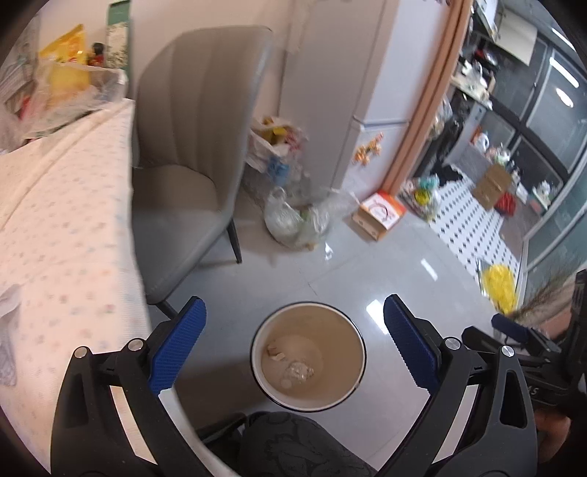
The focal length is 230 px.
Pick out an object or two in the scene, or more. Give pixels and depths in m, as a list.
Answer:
- bin (307, 355): 0.597 m
- floor (367, 264): 1.077 m

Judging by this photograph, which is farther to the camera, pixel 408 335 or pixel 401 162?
pixel 401 162

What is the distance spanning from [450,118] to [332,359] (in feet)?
5.10

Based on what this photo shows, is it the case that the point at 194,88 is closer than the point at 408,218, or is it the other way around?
the point at 194,88

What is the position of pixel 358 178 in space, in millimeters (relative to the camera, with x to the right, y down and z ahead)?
(313, -272, 1028)

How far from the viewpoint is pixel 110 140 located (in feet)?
0.79

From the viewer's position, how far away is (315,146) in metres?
1.00

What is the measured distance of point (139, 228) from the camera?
1.613 feet

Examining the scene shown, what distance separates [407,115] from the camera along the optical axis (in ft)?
2.87

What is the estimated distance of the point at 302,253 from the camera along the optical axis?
3.469ft

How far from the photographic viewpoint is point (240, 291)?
35.02 inches

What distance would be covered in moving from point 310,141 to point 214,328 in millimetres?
924

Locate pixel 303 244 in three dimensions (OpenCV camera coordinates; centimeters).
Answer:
(4.9, 4.4, 103.2)

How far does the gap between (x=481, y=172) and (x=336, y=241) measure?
218.7cm

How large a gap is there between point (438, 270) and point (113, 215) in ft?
4.67

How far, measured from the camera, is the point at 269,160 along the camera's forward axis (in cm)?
95.9

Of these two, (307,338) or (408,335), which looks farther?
(307,338)

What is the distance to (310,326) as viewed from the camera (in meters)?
0.56
